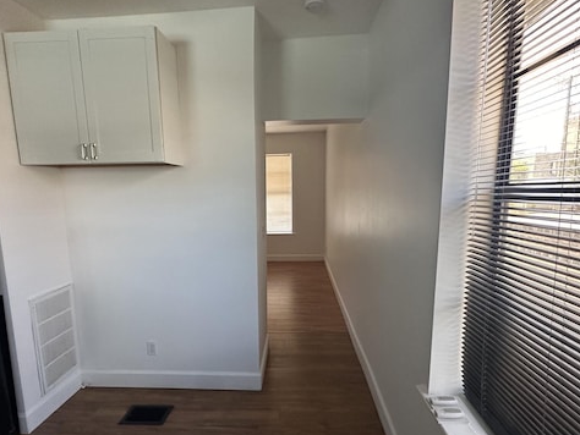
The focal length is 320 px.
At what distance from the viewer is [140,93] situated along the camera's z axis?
6.68 feet

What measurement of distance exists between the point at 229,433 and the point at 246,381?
0.47m

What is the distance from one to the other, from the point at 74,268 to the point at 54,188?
628mm

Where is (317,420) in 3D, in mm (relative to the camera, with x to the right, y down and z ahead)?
(187, 1408, 2112)

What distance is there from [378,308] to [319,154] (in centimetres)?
480

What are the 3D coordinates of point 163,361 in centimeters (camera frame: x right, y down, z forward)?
(-103, 117, 248)

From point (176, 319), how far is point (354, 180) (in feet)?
6.94

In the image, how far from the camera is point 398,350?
177cm

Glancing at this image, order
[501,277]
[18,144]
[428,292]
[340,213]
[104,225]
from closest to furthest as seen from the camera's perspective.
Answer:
[501,277], [428,292], [18,144], [104,225], [340,213]

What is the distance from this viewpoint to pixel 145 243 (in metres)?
2.43

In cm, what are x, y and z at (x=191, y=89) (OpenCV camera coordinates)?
(-71, -90, 232)

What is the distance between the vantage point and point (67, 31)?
6.54ft

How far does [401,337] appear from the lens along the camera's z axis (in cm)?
171

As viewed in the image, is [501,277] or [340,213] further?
[340,213]

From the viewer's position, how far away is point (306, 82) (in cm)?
284

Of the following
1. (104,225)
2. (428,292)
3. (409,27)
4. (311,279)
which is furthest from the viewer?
(311,279)

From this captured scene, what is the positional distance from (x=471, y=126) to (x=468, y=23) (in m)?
0.36

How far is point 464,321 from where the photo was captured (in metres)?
1.28

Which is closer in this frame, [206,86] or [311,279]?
[206,86]

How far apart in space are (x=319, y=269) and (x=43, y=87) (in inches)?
196

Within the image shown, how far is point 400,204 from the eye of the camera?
1.75m

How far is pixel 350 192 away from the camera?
11.5 ft
